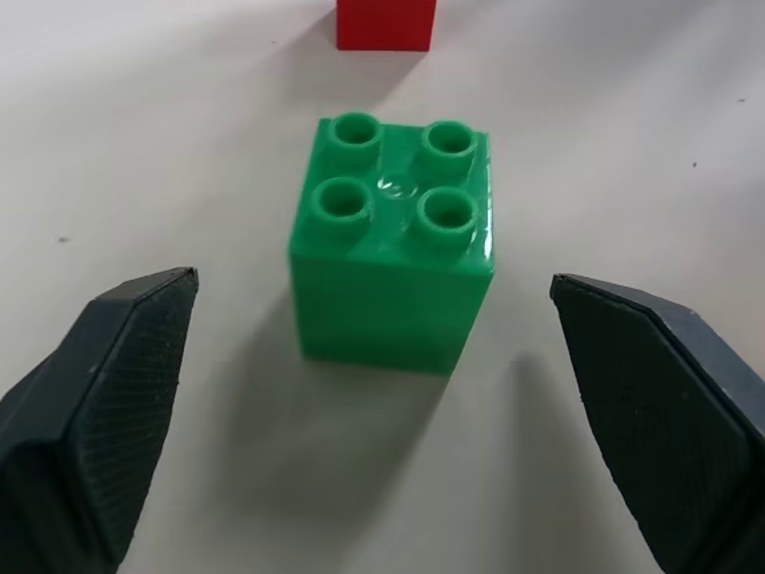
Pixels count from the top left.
the green cube estimated length (centimetres):
4.6
the green cube width across (centimetres):
3.0
the green cube z distance from camera (centimetres):
8.0
